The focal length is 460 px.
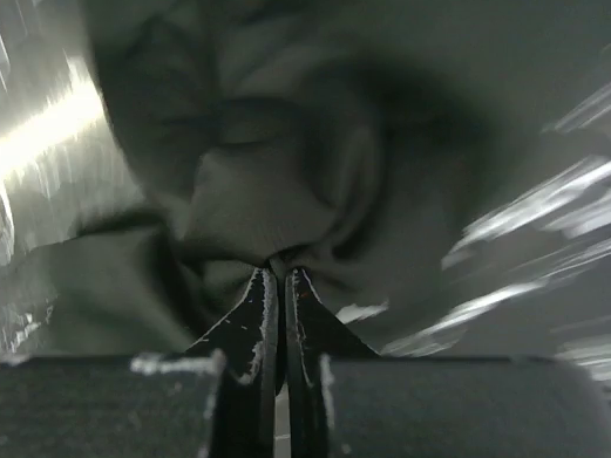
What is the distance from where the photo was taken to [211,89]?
27.5cm

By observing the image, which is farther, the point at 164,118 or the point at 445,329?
the point at 445,329

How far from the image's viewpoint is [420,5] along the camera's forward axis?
0.288 meters

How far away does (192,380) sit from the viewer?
0.034 meters

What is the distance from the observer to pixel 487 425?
1.26 inches

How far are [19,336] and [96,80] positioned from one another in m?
0.159

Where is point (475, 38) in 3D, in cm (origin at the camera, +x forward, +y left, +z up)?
(29.6, -11.0, 12.3)

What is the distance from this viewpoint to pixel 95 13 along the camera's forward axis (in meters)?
0.260

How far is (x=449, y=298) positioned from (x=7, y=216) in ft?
0.897

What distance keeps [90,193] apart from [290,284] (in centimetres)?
18.9

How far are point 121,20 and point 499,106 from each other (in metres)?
0.242

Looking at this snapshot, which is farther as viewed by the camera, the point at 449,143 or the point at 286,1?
the point at 449,143

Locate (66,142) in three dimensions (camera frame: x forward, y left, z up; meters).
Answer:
(0.262, 0.141, 0.051)

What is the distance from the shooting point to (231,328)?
9.4 centimetres

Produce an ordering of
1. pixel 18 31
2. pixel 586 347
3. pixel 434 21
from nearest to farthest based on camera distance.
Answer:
pixel 18 31, pixel 434 21, pixel 586 347

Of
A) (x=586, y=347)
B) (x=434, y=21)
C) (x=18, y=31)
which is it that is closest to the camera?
(x=18, y=31)

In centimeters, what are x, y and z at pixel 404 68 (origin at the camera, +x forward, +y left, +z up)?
(29.0, -6.2, 10.2)

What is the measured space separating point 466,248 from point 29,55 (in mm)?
289

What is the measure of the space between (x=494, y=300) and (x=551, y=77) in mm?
151

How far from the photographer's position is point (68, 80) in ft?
0.854

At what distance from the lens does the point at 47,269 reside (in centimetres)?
26.5

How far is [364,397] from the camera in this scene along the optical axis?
3.3cm

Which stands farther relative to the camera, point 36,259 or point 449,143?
point 449,143
